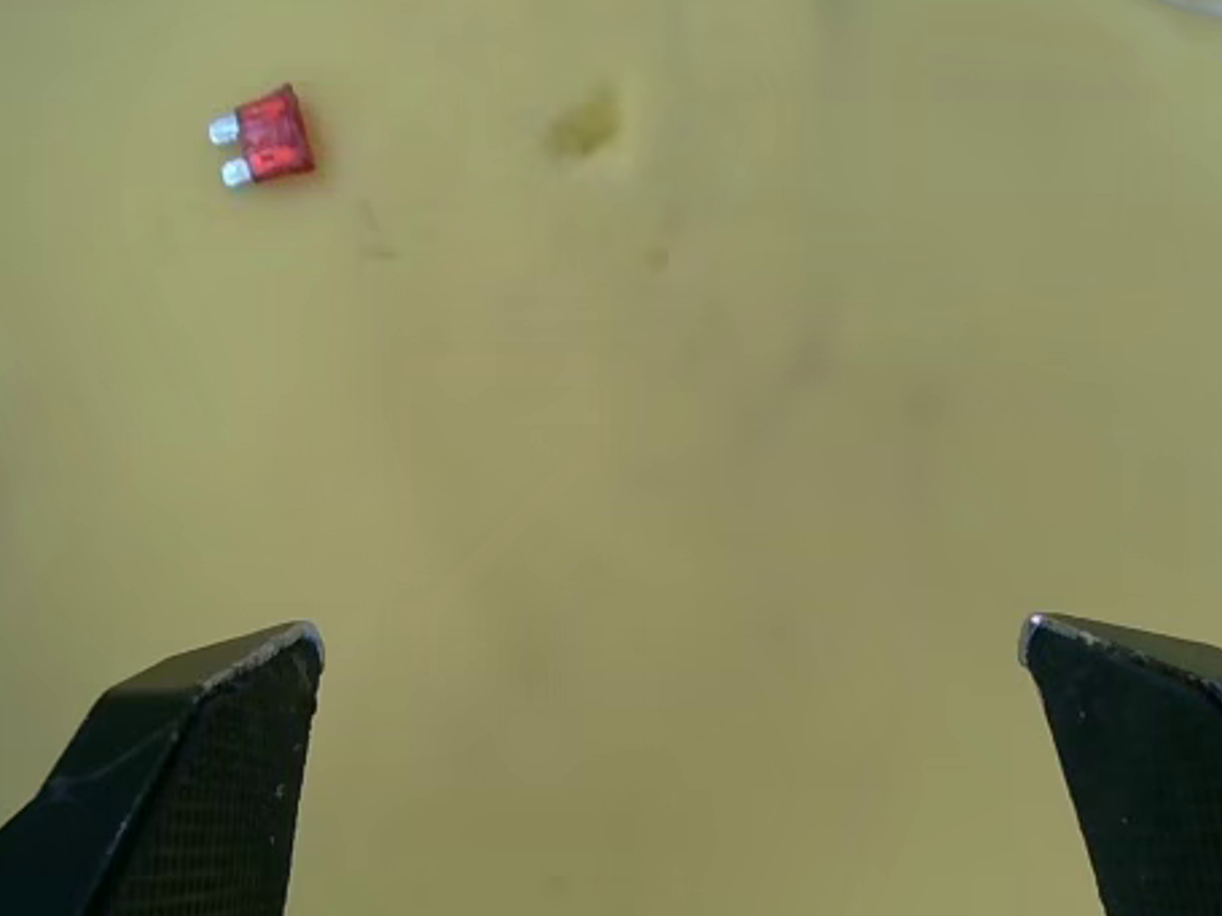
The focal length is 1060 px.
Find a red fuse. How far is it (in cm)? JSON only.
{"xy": [267, 135], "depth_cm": 20.1}
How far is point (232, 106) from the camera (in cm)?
20.7
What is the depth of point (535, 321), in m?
0.197
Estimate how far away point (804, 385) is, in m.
0.189
